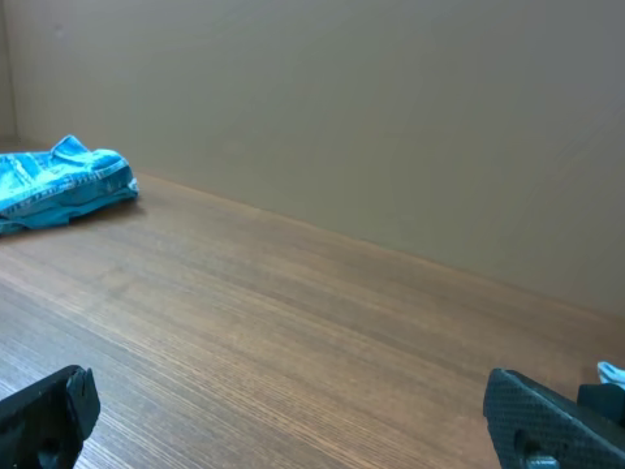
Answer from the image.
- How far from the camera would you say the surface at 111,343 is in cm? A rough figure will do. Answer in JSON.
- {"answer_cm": 37}
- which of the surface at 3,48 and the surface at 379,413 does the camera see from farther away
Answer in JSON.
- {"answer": "surface at 3,48"}
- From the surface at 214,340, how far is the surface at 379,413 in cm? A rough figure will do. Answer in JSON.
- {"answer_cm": 16}
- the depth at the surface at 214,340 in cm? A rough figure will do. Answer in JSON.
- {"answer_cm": 39}
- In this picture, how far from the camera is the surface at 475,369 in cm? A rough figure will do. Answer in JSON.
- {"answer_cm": 41}
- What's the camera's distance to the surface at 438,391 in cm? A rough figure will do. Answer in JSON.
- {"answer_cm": 38}
